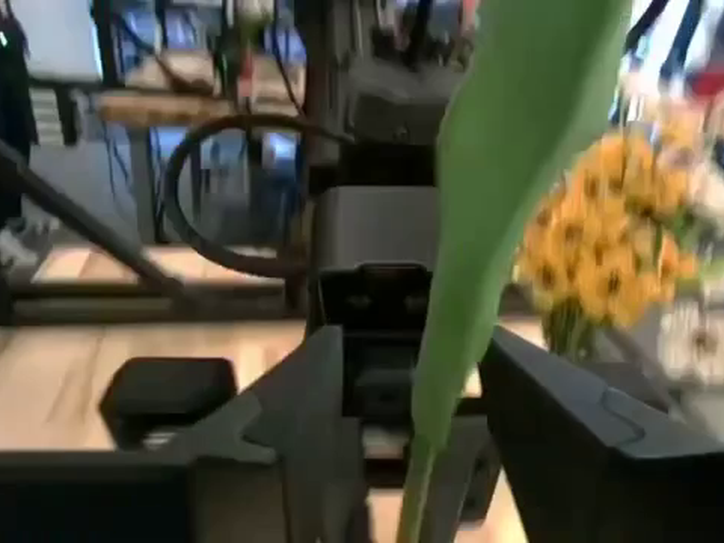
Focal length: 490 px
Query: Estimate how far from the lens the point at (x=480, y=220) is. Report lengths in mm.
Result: 75 mm
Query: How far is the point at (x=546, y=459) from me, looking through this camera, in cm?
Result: 7.5 cm
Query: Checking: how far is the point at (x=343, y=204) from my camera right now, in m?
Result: 0.153 m
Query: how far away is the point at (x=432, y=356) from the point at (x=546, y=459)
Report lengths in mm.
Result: 28 mm
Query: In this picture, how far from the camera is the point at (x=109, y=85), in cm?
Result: 155.1 cm
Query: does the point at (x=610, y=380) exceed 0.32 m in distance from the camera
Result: no
